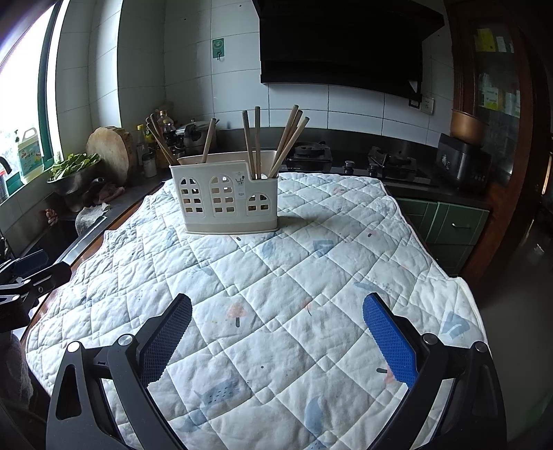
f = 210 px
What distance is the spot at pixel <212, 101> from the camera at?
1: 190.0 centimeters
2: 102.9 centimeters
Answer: 2
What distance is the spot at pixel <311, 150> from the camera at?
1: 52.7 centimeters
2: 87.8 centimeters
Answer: 2
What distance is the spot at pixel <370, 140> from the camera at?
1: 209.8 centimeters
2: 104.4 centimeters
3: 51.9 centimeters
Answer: 2
